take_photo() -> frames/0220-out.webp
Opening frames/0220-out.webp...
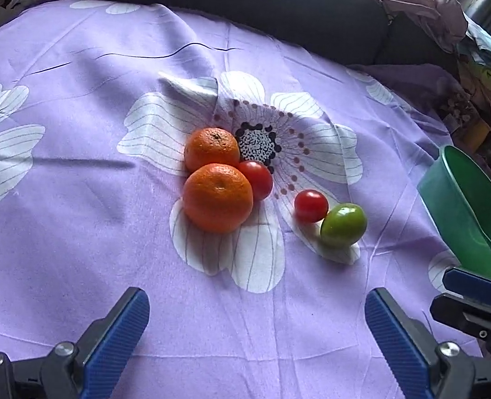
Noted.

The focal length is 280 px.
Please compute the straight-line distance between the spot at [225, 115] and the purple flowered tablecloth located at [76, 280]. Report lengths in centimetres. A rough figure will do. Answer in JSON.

{"estimate_cm": 18}

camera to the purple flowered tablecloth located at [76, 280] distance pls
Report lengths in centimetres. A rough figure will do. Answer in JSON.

{"estimate_cm": 12}

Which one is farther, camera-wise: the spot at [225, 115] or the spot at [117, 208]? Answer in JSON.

{"estimate": "spot at [225, 115]"}

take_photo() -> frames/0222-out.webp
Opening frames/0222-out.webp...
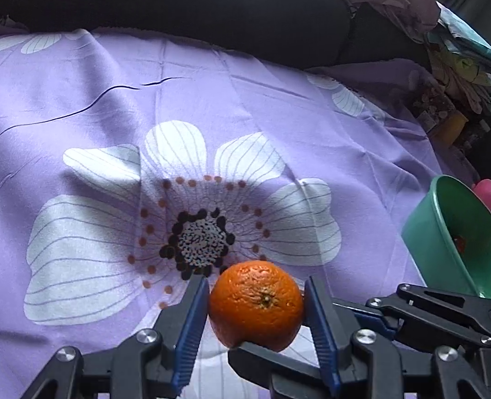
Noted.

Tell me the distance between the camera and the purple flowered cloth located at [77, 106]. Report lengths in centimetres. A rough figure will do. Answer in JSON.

{"estimate_cm": 23}

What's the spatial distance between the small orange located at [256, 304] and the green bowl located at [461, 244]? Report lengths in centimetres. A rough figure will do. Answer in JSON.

{"estimate_cm": 34}

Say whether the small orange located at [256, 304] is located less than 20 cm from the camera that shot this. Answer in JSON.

{"estimate": true}

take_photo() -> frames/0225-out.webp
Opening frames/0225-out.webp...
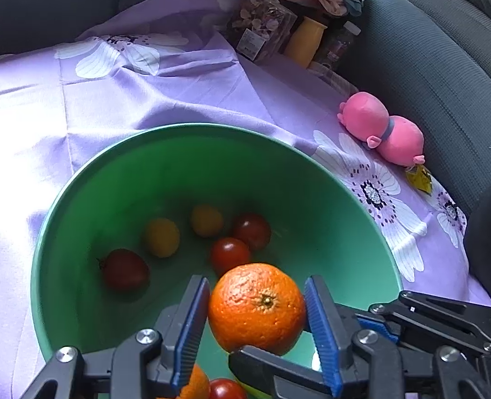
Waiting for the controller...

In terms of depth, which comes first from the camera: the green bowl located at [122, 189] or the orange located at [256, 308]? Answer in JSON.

{"estimate": "orange"}

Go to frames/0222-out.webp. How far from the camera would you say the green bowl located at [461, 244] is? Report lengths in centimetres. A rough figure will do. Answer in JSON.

{"estimate_cm": 29}

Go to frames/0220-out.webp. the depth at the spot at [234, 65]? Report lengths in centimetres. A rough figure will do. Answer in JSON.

{"estimate_cm": 33}

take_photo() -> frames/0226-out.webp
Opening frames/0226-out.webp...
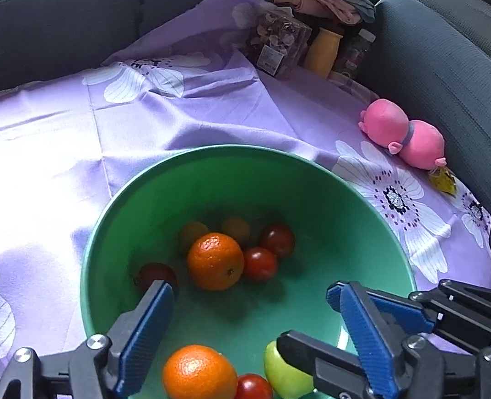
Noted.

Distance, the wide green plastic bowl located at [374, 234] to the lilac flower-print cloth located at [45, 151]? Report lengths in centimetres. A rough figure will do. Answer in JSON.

{"estimate_cm": 33}

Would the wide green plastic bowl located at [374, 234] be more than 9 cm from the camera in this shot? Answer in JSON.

{"estimate": true}

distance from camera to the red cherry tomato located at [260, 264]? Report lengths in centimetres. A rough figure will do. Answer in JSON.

{"estimate_cm": 21}

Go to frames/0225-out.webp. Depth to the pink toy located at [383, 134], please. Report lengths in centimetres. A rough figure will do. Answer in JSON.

{"estimate_cm": 44}

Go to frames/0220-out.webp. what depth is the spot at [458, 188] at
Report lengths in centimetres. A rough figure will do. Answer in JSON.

{"estimate_cm": 21}

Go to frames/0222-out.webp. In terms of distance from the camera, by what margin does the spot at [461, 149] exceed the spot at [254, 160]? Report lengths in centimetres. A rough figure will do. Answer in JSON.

{"estimate_cm": 40}

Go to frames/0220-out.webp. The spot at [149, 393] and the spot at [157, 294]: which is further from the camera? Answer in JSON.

{"estimate": "spot at [157, 294]"}

